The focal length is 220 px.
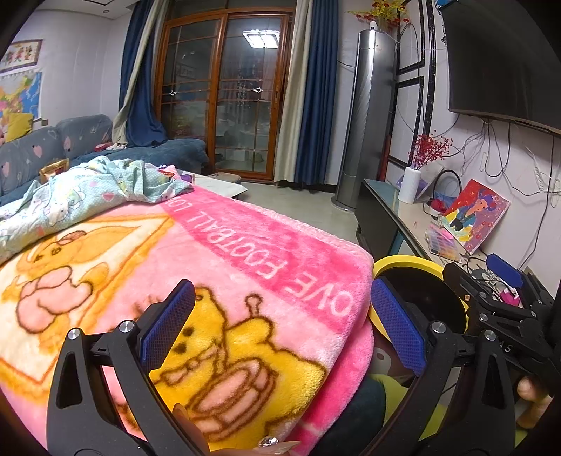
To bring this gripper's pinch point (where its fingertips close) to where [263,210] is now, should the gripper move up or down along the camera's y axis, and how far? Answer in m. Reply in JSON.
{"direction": "up", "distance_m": 0.063}

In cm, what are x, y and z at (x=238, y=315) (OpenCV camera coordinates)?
(-4.8, 10.5, 22.8)

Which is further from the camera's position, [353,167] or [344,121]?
[344,121]

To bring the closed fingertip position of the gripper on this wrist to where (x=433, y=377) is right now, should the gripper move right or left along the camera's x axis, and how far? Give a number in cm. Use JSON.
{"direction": "right", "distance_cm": 4.6}

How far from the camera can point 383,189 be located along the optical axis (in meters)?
1.23

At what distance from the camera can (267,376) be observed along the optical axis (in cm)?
16.3

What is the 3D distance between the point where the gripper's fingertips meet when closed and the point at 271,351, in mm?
112

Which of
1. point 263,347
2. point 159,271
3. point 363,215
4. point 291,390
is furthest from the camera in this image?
point 363,215

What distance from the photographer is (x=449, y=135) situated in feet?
3.00

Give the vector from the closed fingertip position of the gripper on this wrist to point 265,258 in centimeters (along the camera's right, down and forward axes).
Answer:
(-2.2, 1.9, 20.1)

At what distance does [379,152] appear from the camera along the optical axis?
1.80 metres

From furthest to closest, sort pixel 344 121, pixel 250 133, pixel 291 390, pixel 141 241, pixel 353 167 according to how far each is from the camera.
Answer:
pixel 250 133 → pixel 344 121 → pixel 353 167 → pixel 141 241 → pixel 291 390

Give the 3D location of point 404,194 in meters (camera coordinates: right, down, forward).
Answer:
(0.697, -0.165, 1.064)

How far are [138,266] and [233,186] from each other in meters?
0.81

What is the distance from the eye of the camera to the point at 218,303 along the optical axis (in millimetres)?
240

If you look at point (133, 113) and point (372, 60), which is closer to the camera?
point (372, 60)

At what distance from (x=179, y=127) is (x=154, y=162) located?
1204mm

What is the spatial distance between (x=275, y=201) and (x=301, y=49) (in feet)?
5.15

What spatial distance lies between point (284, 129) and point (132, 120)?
1776mm

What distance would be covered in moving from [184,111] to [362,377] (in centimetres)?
292.8

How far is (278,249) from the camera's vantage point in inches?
14.04

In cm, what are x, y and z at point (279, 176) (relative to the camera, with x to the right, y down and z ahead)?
(-0.7, -49.6, 226.6)

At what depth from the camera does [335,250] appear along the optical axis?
1.189 feet

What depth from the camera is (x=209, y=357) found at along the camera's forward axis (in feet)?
0.57

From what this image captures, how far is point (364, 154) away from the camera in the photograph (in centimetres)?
176.4

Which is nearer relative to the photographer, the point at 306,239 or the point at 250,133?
the point at 306,239

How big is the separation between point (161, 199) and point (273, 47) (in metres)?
2.44
